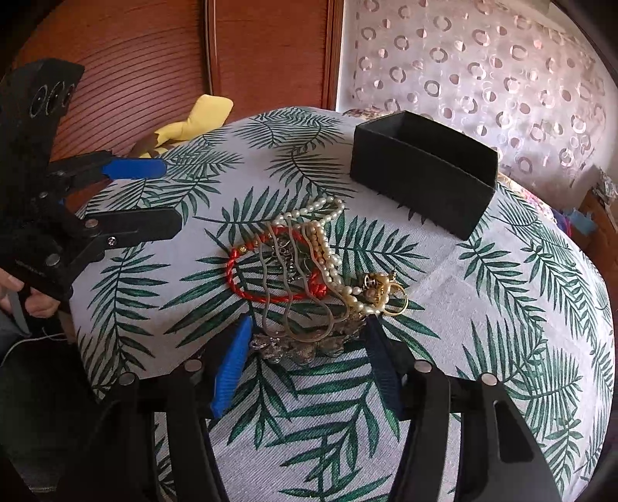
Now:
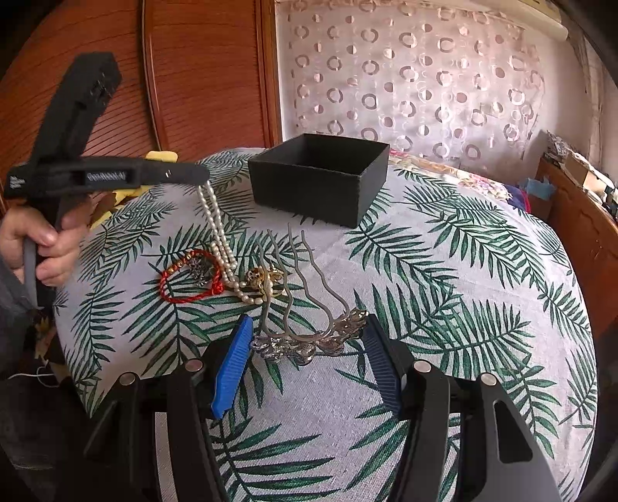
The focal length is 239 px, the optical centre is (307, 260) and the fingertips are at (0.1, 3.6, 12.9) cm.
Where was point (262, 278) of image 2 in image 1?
[381, 289]
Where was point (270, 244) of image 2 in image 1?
[377, 238]
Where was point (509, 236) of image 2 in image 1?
[577, 282]
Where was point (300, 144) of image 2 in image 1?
[401, 122]
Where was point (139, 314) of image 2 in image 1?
[191, 307]
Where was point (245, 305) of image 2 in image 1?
[347, 319]
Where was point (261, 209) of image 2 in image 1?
[358, 187]
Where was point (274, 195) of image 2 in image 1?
[381, 175]
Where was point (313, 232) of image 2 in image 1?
[423, 234]
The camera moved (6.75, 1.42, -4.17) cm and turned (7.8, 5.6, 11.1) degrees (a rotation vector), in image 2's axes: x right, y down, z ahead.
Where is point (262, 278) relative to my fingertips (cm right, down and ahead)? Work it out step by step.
Match in image 1: (381, 289)
Lens distortion: small
With the camera's turn undone = (381, 289) rotated by (-7.8, -5.6, -11.1) degrees = (365, 309)
Parallax in x = 365 - 262 = 103 px
Pixels from centre = 365 - 307 = 58 px
Depth = (focal length * move right - pixels from centre * move ahead) / parallax = (239 * 6.75 - 58 * (-4.17)) / 103 = (1613.25 - (-241.86)) / 103 = 1855.11 / 103 = 18.0 cm
Right of the camera = (x - centre x) * depth / focal length = (262 - 307) * 18.0 / 239 = -3.4 cm
Down from the camera = (y - centre y) * depth / focal length = (278 - 260) * 18.0 / 239 = 1.4 cm
From the fingertips = (right, down, depth) - fingertips = (-3.4, 1.4, 18.0) - (0.1, 3.6, 12.9) = (-3.5, -2.2, 5.1) cm
Would the fingertips close on that exact spot? no
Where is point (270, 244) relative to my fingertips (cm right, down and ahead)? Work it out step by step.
Match in image 1: (377, 238)
Lens distortion: small
With the camera's turn undone = (377, 238) rotated by (-7.8, -5.6, -11.1) degrees = (350, 260)
Parallax in x = 350 - 270 = 80 px
Pixels from centre = 350 - 307 = 43 px
Depth = (focal length * move right - pixels from centre * move ahead) / parallax = (239 * 6.75 - 43 * (-4.17)) / 80 = (1613.25 - (-179.31)) / 80 = 1792.56 / 80 = 22.4 cm
Right of the camera: about -3.6 cm
Down from the camera: about -1.6 cm
From the fingertips = (right, down, depth) - fingertips = (-3.6, -1.6, 22.4) - (0.1, 3.6, 12.9) = (-3.7, -5.2, 9.5) cm
Would the fingertips close on that exact spot? no
